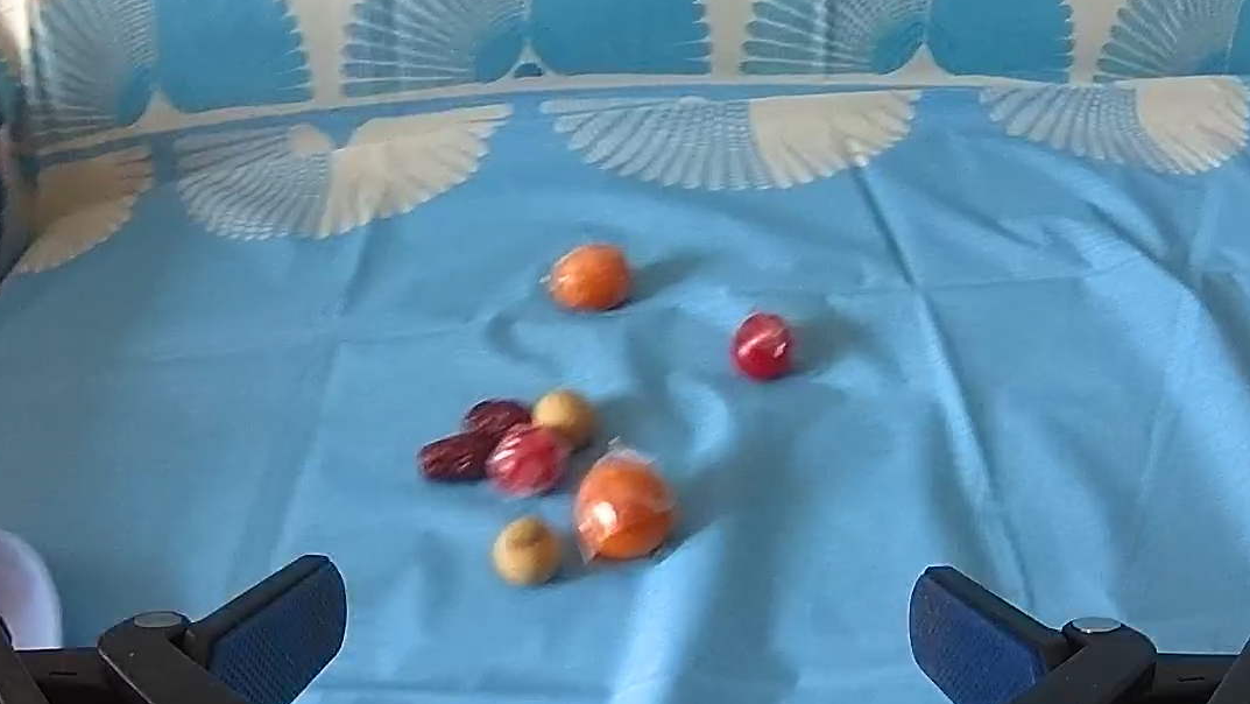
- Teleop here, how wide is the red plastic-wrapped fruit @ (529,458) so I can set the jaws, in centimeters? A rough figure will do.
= 3
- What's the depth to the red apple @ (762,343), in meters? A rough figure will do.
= 0.41
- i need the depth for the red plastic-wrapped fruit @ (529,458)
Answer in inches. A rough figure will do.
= 14
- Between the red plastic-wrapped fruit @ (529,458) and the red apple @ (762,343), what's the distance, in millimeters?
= 122
